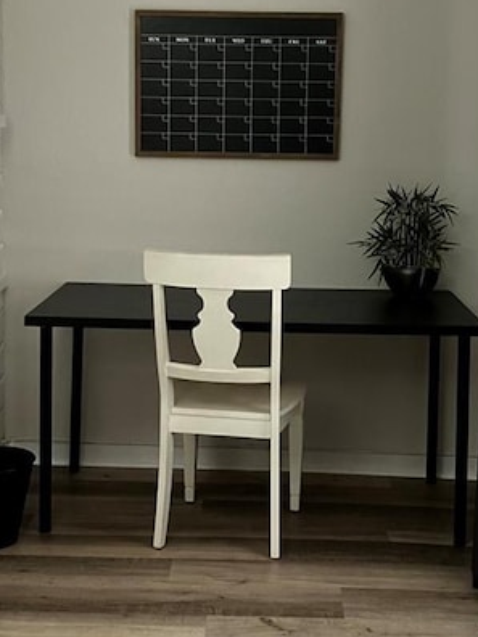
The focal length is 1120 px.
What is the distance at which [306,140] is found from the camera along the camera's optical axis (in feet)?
13.9

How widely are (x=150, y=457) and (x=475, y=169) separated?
5.58 ft

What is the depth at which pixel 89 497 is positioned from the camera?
4.15 meters

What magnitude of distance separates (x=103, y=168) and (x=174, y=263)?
1020 mm

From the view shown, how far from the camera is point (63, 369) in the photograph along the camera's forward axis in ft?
14.7

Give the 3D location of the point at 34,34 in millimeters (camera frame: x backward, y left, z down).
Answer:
(-4184, 772, -1074)

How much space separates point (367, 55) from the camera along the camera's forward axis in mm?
4193

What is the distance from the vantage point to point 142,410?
4467mm

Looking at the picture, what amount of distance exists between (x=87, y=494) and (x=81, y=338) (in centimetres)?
57

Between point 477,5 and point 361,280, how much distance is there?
1.13 meters

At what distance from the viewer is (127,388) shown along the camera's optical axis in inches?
175

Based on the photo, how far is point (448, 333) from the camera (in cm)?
370

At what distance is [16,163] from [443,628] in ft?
7.57

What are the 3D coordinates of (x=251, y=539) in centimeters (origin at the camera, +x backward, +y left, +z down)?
(-379, -4, 73)

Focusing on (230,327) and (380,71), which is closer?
(230,327)

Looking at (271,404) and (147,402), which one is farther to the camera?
(147,402)

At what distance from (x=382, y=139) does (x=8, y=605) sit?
2.16 meters

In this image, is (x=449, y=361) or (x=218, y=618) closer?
(x=218, y=618)

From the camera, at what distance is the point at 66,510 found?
4.02m

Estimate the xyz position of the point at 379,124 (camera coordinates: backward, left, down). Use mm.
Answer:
(-4241, -536, -743)

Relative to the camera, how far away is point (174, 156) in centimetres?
426
